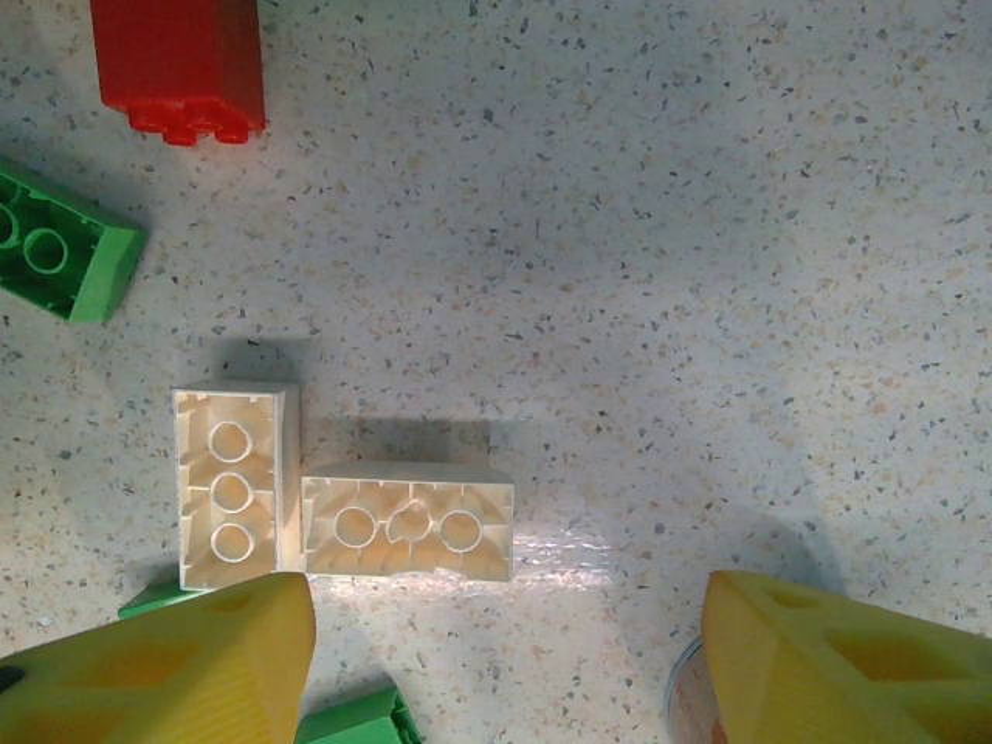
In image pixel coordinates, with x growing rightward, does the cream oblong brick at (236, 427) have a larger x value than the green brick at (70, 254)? Yes
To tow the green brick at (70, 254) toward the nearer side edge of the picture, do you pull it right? No
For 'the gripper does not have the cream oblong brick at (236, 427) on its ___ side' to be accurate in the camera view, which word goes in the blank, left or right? Right
